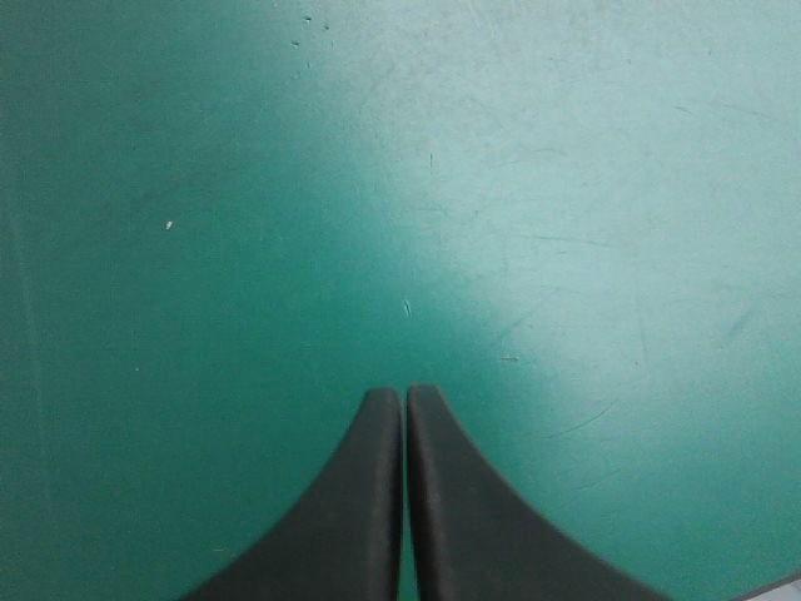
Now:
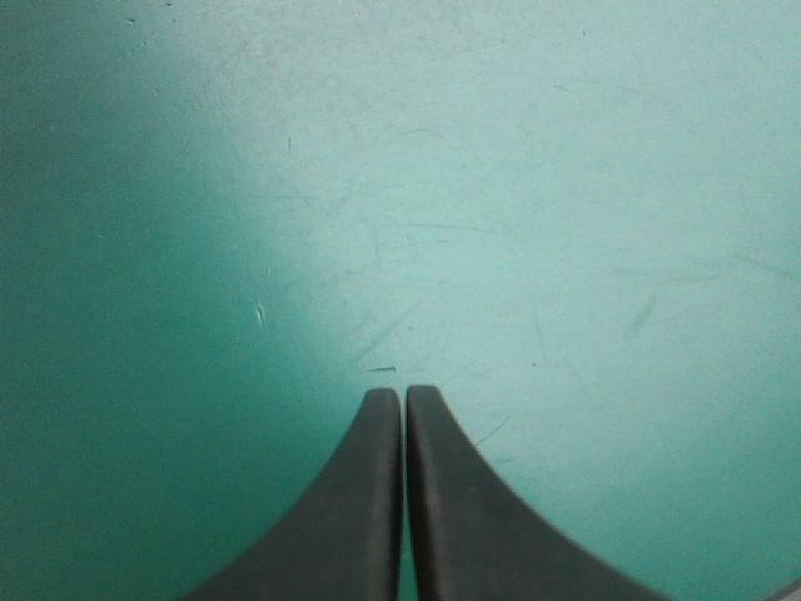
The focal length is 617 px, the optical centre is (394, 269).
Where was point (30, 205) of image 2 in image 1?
[223, 211]
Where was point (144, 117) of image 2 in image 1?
[310, 135]
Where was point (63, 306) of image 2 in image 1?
[252, 294]
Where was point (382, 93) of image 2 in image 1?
[514, 113]
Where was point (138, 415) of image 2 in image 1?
[312, 382]
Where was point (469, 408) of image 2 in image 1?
[577, 395]
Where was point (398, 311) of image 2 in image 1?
[520, 311]
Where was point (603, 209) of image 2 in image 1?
[712, 228]
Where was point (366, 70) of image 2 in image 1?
[500, 92]
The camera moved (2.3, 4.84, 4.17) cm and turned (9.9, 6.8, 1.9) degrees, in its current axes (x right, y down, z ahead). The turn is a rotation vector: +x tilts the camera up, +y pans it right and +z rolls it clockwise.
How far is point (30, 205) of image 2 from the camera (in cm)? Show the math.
In image 1: (223, 211)
Lens distortion: small
With the camera's turn undone = (223, 211) rotated by (-9.9, -6.8, -1.9) degrees = (141, 325)
Parallax in y = 325 - 205 = 120 px
Pixels from centre = 325 - 269 = 56 px
Depth = (focal length · move down - pixels from centre · move ahead) / parallax = (617 · 4.84 - 56 · 4.17) / 120 = (2986.28 - 233.52) / 120 = 2752.76 / 120 = 22.9 cm
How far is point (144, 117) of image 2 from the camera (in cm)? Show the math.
In image 1: (310, 135)
Lens distortion: small
With the camera's turn undone = (310, 135) rotated by (-9.9, -6.8, -1.9) degrees = (234, 246)
Parallax in y = 246 - 117 = 129 px
Pixels from centre = 246 - 269 = -23 px
Depth = (focal length · move down - pixels from centre · move ahead) / parallax = (617 · 4.84 - (-23) · 4.17) / 129 = (2986.28 - (-95.91)) / 129 = 3082.19 / 129 = 23.9 cm
